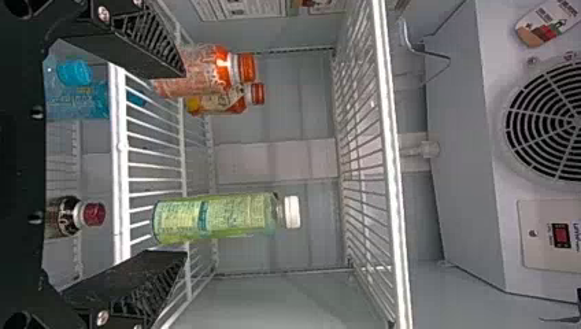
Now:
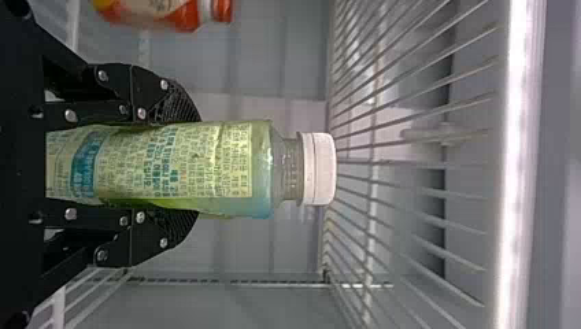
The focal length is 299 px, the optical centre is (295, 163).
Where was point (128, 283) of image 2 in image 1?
[214, 277]
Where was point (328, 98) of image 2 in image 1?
[336, 134]
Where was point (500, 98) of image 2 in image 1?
[384, 151]
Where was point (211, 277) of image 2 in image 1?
[270, 270]
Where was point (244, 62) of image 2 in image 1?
[274, 118]
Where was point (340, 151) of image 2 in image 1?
[346, 172]
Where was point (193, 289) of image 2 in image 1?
[258, 278]
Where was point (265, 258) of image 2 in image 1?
[305, 255]
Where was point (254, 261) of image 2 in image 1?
[297, 258]
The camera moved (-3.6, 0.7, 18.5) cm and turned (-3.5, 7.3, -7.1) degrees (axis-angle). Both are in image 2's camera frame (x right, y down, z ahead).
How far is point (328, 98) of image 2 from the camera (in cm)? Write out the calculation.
In image 1: (336, 134)
Lens distortion: small
Without the rotation = (336, 134) rotated by (3.5, -7.3, 7.1) degrees = (302, 119)
Disparity in x = 302 - 328 = -26 px
Pixels from centre = 302 - 295 = 7 px
Depth = (focal length * move right - pixels from centre * move ahead) / disparity = (299 * (-3.6) - 7 * 18.5) / (-26) = (-1076.4 - 129.5) / (-26) = -1205.9 / (-26) = 46.4 cm
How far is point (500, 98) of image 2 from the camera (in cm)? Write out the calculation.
In image 1: (384, 151)
Lens distortion: small
Without the rotation = (384, 151) rotated by (3.5, -7.3, 7.1) degrees = (346, 142)
Disparity in x = 346 - 500 = -154 px
Pixels from centre = 346 - 295 = 51 px
Depth = (focal length * move right - pixels from centre * move ahead) / disparity = (299 * (-3.6) - 51 * 18.5) / (-154) = (-1076.4 - 943.5) / (-154) = -2019.9 / (-154) = 13.1 cm
